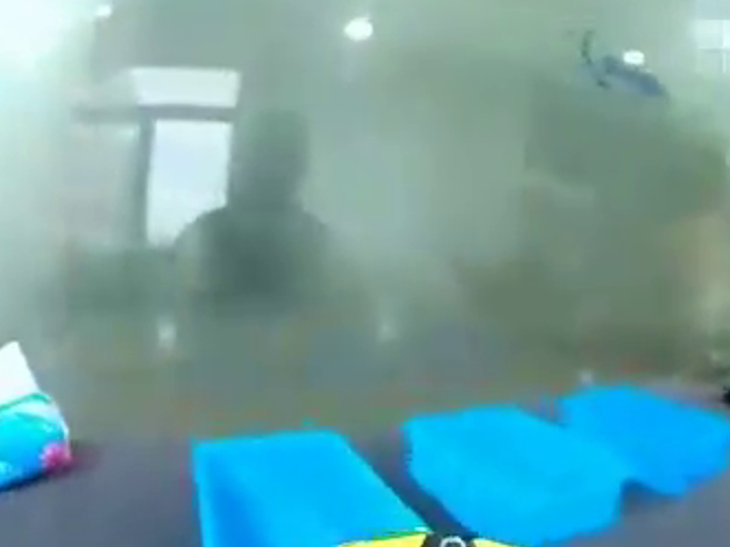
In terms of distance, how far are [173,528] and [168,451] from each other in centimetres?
13.9

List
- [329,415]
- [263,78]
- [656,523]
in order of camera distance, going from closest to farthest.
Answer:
[656,523] < [263,78] < [329,415]

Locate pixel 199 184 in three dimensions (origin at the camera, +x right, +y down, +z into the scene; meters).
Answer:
(-0.167, -0.091, 0.445)

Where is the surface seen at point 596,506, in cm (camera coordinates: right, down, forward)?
(16.1, 16.5, 27.4)

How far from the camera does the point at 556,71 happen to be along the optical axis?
574mm

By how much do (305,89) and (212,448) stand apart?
35.7 cm

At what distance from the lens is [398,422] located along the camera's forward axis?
1.736 feet

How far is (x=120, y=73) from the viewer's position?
405mm

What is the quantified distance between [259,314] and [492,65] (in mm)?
409

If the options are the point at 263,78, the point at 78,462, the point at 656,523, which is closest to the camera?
the point at 656,523

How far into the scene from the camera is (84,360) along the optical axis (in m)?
0.414

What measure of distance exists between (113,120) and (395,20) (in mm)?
326

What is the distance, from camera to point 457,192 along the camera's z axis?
0.537 metres

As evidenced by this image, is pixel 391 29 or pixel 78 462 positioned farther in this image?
pixel 391 29

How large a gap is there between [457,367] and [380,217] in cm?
20.4

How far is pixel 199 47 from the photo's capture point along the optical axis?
1.410 ft

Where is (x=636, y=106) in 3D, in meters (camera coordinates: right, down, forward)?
(0.416, -0.285, 0.629)

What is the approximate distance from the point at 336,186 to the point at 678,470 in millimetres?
433

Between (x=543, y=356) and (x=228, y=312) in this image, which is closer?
(x=228, y=312)

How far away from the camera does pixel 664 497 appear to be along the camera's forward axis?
1.016 ft

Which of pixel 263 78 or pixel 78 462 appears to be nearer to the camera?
pixel 78 462

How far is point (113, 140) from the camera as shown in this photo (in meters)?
0.411

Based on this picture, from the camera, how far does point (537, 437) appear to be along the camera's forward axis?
14.41 inches
